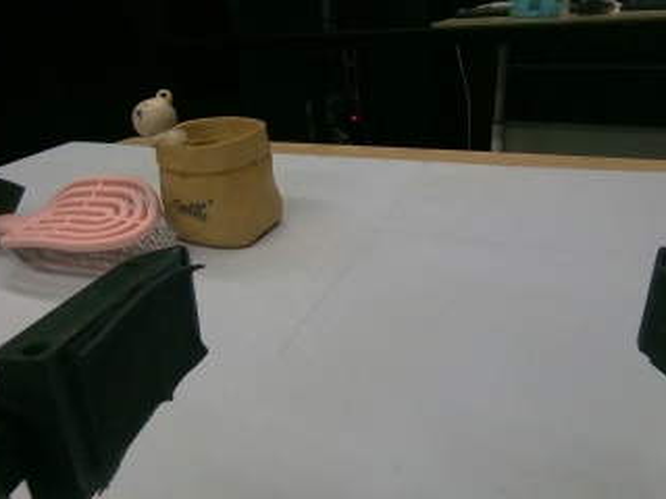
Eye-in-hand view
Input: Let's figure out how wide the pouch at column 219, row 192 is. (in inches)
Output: around 3.1 inches
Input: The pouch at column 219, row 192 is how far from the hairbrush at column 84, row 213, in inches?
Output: around 4.0 inches
